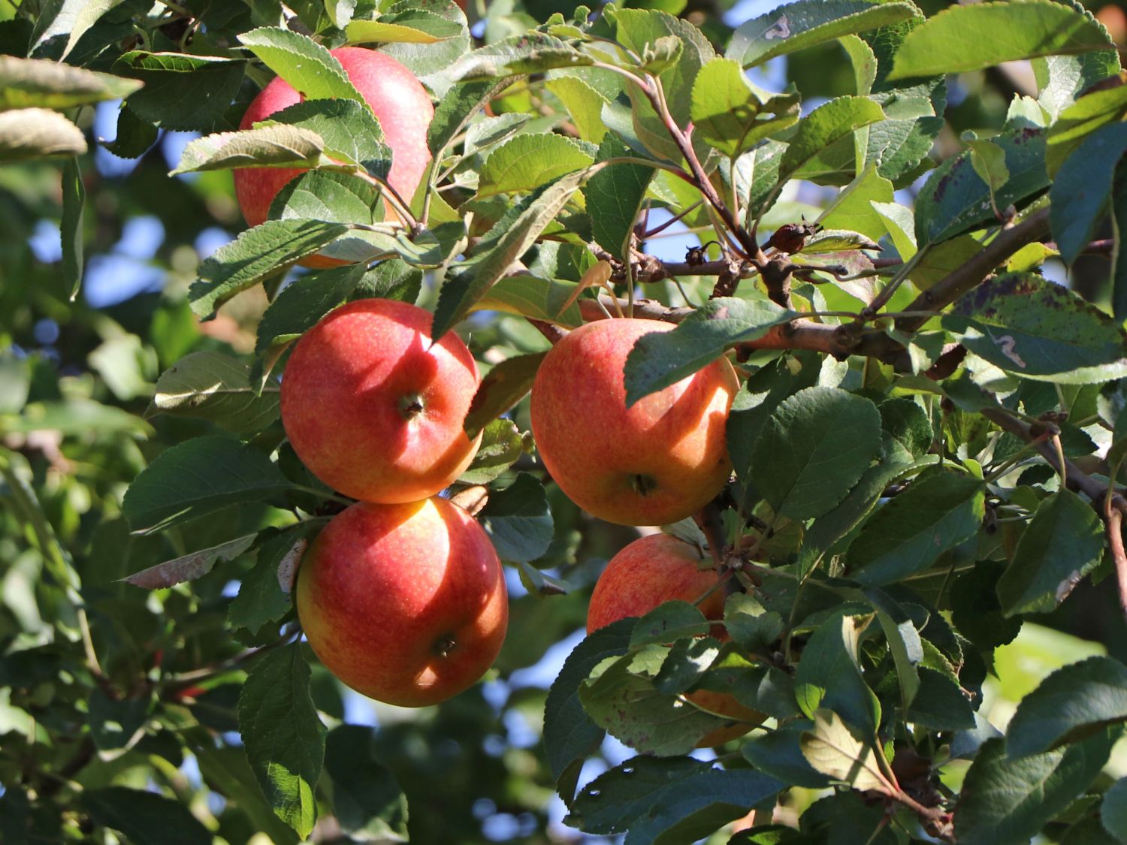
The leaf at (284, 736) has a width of three centimetres.
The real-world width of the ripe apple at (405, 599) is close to seven centimetres.
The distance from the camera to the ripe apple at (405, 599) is sixty-two centimetres.
